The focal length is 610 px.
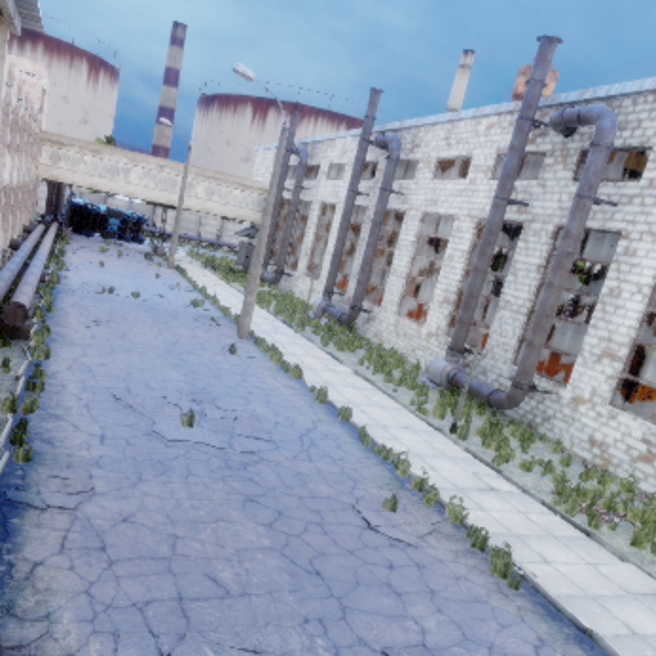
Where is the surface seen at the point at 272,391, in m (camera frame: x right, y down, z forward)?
(-1.83, 2.07, 18.86)

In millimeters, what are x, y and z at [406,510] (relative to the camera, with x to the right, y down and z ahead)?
(1563, 3815, 12453)

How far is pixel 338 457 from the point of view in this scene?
571 inches

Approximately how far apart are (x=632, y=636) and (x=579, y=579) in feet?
5.12

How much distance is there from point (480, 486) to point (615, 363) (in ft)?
24.4

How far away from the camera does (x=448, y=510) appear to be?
12.6 metres

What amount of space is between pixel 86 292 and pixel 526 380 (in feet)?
64.4

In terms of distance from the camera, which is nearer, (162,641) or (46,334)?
(162,641)

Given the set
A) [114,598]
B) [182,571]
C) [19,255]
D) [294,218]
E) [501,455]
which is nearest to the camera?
[114,598]

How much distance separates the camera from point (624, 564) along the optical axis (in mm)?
12433

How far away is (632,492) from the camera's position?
684 inches

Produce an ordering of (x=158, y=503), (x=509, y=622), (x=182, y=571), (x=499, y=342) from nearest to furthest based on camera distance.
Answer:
(x=182, y=571) → (x=509, y=622) → (x=158, y=503) → (x=499, y=342)

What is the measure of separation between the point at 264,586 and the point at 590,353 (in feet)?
50.6

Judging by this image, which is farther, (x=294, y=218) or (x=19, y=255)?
(x=294, y=218)

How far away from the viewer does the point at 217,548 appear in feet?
30.0

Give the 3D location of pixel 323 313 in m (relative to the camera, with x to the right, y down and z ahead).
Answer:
(-0.48, -0.67, 37.03)

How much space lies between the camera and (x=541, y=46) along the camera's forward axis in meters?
23.4

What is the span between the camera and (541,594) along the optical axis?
1040 centimetres

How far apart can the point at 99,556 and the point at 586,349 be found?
17218mm

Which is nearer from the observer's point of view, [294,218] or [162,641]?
[162,641]

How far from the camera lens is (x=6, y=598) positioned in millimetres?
6694

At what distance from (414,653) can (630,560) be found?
6.74 meters

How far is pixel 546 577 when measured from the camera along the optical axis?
11.1 m
